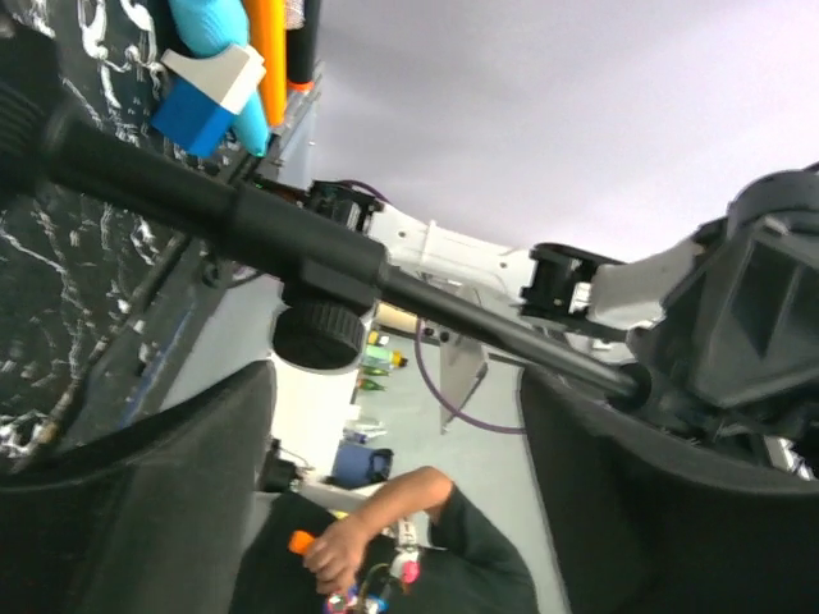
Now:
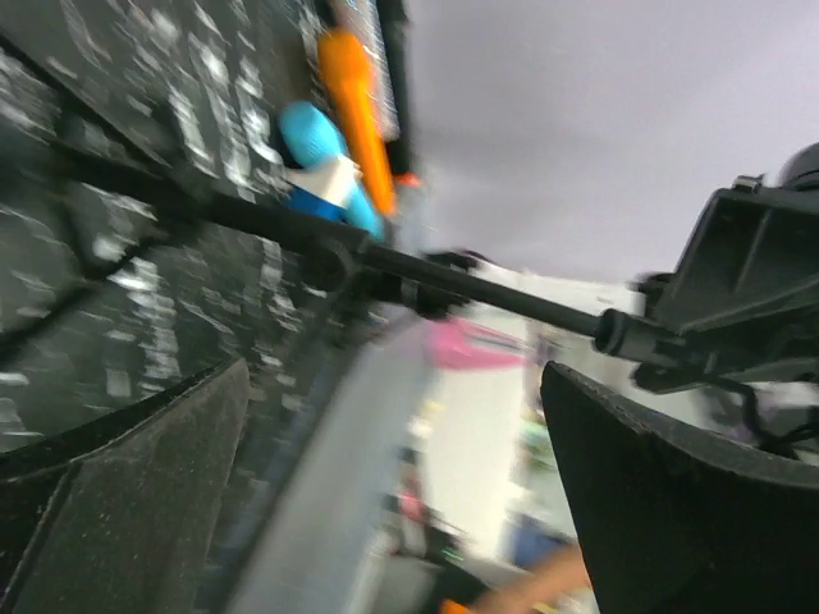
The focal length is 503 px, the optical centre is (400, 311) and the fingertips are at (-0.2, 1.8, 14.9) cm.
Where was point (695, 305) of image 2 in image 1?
[729, 372]
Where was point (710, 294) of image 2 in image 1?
[741, 358]
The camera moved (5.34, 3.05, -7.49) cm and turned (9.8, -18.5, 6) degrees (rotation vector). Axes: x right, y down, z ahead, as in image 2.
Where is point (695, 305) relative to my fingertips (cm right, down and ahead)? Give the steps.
Match in image 1: (729, 372)
Lens distortion: small
With the camera's turn undone = (729, 372) rotated by (-9.8, 18.5, -6) degrees = (1072, 441)
Parallax in x = 1072 - 695 = 377 px
Pixels from centre = 1072 - 400 = 672 px
Depth = (focal length * move right - pixels from centre * move ahead) / parallax = (503 * 5.34 - 672 * (-7.49)) / 377 = (2686.02 - (-5033.28)) / 377 = 7719.3 / 377 = 20.5 cm
Right of the camera ≈ 12.2 cm
Down from the camera ≈ -0.2 cm
From the fingertips = (right, down, depth) - fingertips = (12.2, -0.2, 20.5) - (-0.2, 1.8, 14.9) = (12.4, -2.0, 5.6) cm
Between the fingers? no
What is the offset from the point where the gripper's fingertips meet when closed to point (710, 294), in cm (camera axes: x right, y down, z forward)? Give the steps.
Match in image 1: (741, 358)
Lens distortion: small
With the camera's turn undone = (741, 358) rotated by (-9.8, 18.5, -6) degrees = (1088, 420)
Parallax in x = 1088 - 710 = 378 px
Pixels from centre = 1088 - 400 = 688 px
Depth = (focal length * move right - pixels from centre * move ahead) / parallax = (503 * 5.34 - 688 * (-7.49)) / 378 = (2686.02 - (-5153.12)) / 378 = 7839.14 / 378 = 20.7 cm
Right of the camera ≈ 13.0 cm
Down from the camera ≈ -0.7 cm
From the fingertips = (right, down, depth) - fingertips = (13.0, -0.7, 20.7) - (-0.2, 1.8, 14.9) = (13.2, -2.5, 5.8) cm
Between the fingers? no
